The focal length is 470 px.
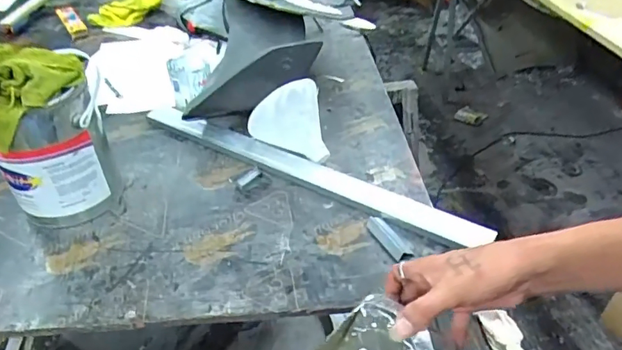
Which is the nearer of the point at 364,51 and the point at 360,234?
the point at 360,234

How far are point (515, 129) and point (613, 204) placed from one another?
584 millimetres

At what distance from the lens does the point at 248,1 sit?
119.6 centimetres

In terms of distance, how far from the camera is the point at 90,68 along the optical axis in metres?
1.34

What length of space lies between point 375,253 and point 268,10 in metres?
0.73

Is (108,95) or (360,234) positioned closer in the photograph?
(360,234)

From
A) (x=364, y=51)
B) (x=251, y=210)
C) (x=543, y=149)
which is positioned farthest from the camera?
(x=543, y=149)

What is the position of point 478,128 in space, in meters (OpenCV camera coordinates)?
(0.827, -0.229, 2.356)

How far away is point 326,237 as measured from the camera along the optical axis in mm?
718

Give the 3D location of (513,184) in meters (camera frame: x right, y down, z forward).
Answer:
(0.882, 0.041, 2.071)

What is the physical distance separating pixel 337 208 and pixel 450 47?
227.0 cm

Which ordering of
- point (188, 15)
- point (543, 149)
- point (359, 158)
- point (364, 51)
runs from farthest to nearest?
point (543, 149)
point (188, 15)
point (364, 51)
point (359, 158)

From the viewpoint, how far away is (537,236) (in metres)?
0.40

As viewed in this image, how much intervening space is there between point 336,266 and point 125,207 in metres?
0.38

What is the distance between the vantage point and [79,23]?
4.757 feet

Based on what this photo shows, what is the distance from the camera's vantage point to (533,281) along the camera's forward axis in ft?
1.30

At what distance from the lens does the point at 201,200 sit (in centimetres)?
79.3

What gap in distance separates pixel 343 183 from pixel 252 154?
17.9 cm

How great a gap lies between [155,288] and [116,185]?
0.25 metres

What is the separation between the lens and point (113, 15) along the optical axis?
1455mm

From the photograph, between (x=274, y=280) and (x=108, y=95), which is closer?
(x=274, y=280)

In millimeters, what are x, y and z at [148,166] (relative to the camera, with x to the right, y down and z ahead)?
(-306, -15, 890)

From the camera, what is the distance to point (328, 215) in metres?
0.76
